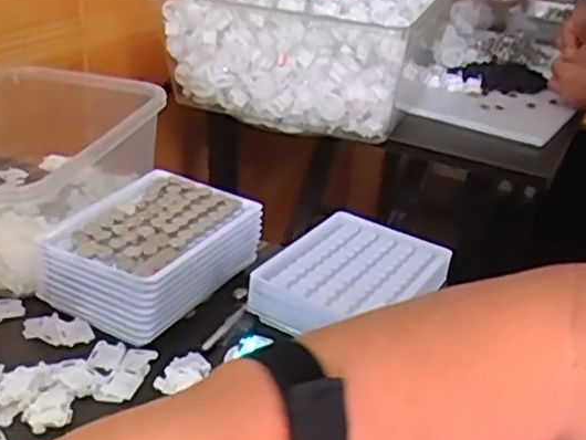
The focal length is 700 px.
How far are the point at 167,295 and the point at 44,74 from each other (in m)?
0.309

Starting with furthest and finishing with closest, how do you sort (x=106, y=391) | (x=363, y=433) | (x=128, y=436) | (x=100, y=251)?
1. (x=100, y=251)
2. (x=106, y=391)
3. (x=363, y=433)
4. (x=128, y=436)

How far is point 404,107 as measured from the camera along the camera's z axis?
889 mm

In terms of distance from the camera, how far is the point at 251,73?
29.69 inches

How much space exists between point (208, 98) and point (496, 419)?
1.936 ft

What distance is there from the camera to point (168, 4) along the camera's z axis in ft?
2.478

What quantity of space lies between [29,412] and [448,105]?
26.35 inches

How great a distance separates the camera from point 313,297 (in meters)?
0.458

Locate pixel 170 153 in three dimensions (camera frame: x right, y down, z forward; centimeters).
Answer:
(-16.7, -9.2, 96.8)

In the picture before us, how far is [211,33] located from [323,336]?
542 mm

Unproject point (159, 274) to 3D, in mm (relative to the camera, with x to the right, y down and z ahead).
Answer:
(-82, 34, 435)

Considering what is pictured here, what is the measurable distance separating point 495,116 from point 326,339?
0.690 metres

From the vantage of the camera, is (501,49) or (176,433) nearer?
(176,433)

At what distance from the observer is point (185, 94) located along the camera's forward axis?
811mm

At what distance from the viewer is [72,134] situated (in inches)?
26.92

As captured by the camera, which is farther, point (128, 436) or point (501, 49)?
point (501, 49)

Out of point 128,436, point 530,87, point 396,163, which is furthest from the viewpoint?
point 530,87

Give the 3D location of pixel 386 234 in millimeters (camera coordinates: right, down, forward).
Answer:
(72, 11, 539)

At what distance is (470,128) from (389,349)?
2.099ft

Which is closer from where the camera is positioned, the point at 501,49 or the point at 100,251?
the point at 100,251

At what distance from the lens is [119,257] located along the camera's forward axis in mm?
446

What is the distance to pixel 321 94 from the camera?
28.86 inches

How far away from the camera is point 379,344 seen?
282 mm
